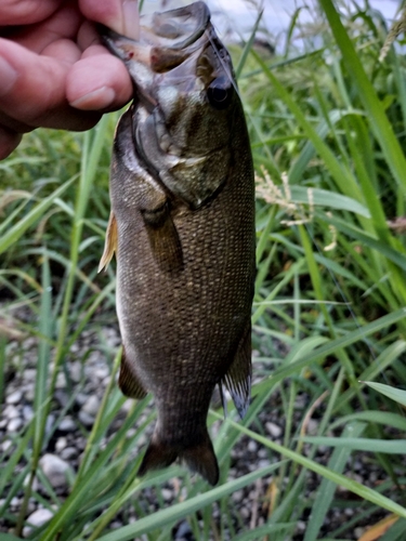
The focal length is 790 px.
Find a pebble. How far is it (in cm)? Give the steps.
Position in the image: (54, 470)
Edge pixels: (46, 454), (64, 485)
Apparent size = √((64 − 46)² + (485 − 454)²) = 36 px
True size ≈ 3.5 cm
Distance = focal length × true size ÷ apparent size = 790 × 3.5 ÷ 36 = 76.8 cm
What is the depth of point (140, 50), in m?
0.50
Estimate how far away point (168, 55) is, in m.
0.50
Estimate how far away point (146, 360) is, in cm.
54.6
